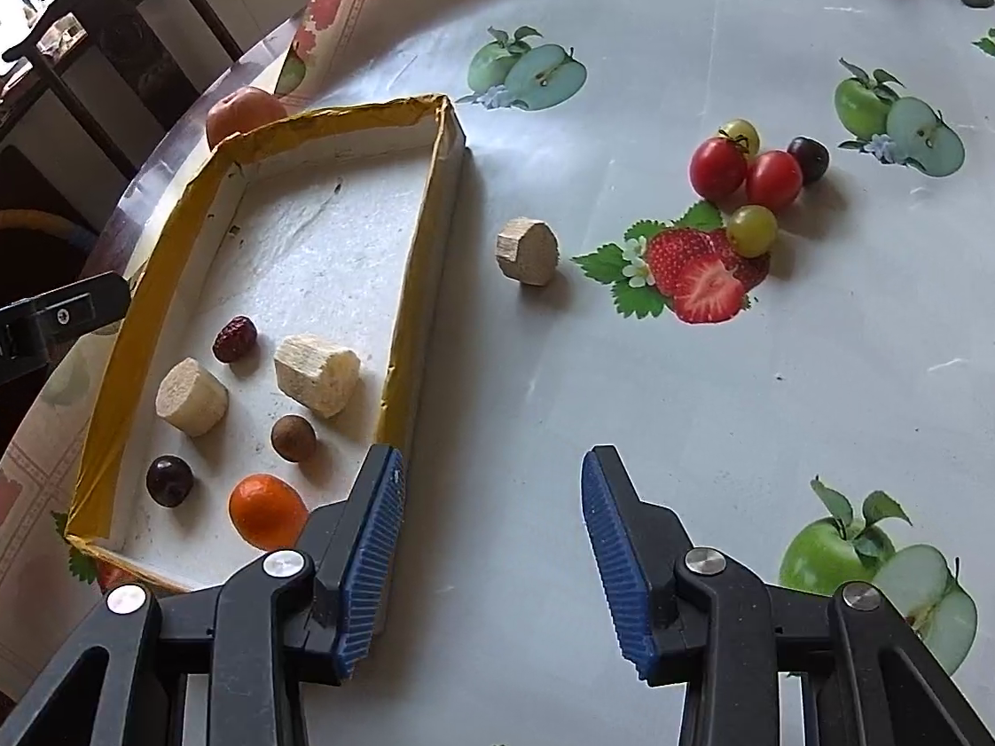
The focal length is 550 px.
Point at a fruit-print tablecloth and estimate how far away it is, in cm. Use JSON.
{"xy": [652, 401], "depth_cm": 22.0}
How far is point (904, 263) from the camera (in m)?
0.21
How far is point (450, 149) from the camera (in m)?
0.30
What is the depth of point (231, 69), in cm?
64.8
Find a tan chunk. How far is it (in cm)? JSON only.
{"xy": [527, 252], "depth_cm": 25.2}
